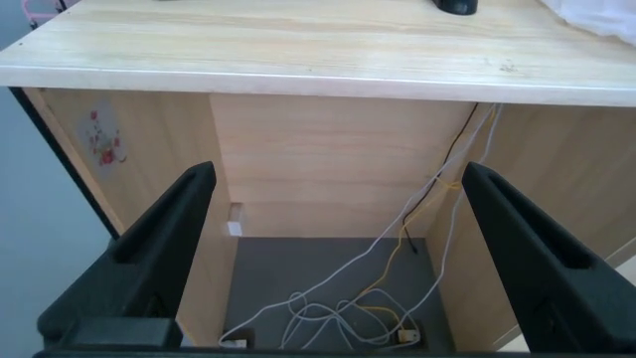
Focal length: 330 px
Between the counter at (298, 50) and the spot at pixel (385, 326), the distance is 100 centimeters.
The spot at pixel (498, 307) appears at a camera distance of 85 centimeters.
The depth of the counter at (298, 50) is 32 centimeters.
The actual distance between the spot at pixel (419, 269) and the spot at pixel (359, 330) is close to 32 centimeters.
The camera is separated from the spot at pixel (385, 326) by 109 centimeters.
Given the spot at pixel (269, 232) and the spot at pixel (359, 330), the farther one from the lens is the spot at pixel (269, 232).
